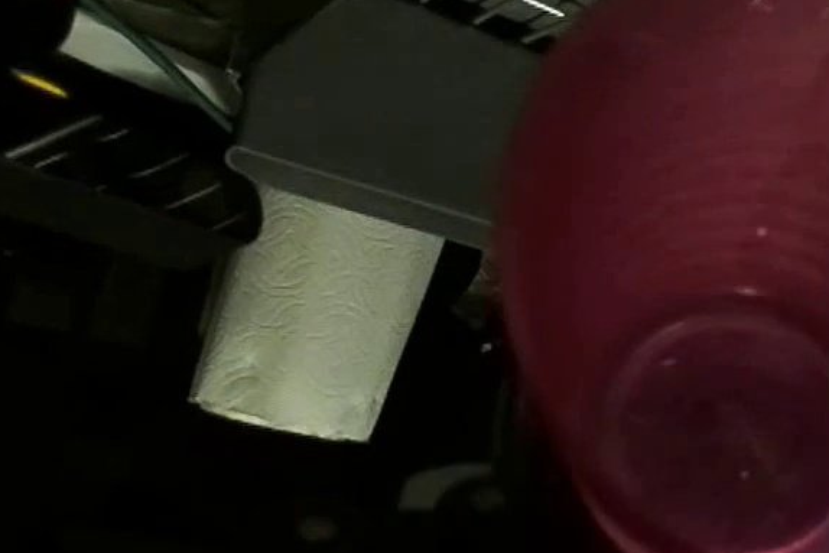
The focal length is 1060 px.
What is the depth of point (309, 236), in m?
0.700
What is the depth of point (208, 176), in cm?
36.5
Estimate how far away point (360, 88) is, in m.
0.536
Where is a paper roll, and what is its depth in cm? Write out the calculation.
Location: (321, 295)
Opposite edges: (218, 292), (401, 348)
Apparent size = √((401 - 218)² + (348 - 292)²) = 191 px
True size ≈ 12.9 cm
Depth = focal length · true size / apparent size = 1060 · 12.9 / 191 = 71.6 cm
